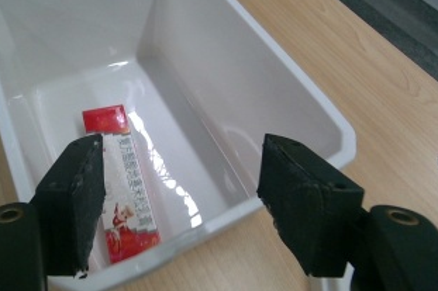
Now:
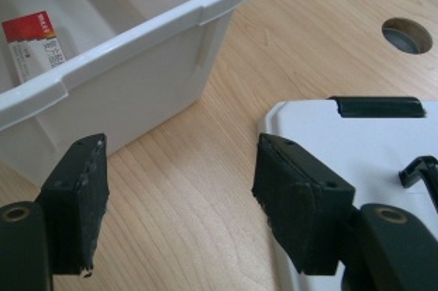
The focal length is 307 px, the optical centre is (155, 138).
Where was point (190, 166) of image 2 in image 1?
[242, 283]
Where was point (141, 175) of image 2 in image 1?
[194, 285]
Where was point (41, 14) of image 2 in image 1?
[118, 108]
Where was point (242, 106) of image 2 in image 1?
hidden
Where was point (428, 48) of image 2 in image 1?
out of view
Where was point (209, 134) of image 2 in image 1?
[262, 250]
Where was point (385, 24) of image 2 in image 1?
out of view
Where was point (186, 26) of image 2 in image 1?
hidden
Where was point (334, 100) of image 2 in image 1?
hidden
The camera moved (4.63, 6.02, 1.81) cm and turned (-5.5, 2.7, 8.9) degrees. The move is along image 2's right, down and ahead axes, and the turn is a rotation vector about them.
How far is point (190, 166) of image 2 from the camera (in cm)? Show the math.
Match in image 1: (242, 283)
Lens distortion: small
Corrected for the turn = (242, 283) rotated by (5.5, -2.7, -8.9) degrees = (242, 234)
Shift in y = 234 - 166 = 68 px
Pixels from centre = 234 - 138 = 96 px
Depth = (focal length * move down - pixels from centre * move ahead) / shift = (307 * 6.02 - 96 * 1.81) / 68 = (1848.14 - 173.76) / 68 = 1674.38 / 68 = 24.6 cm
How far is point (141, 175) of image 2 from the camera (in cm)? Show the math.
Match in image 1: (194, 285)
Lens distortion: small
Corrected for the turn = (194, 285) rotated by (5.5, -2.7, -8.9) degrees = (197, 243)
Shift in y = 243 - 175 = 68 px
Pixels from centre = 243 - 138 = 105 px
Depth = (focal length * move down - pixels from centre * move ahead) / shift = (307 * 6.02 - 105 * 1.81) / 68 = (1848.14 - 190.05) / 68 = 1658.09 / 68 = 24.4 cm
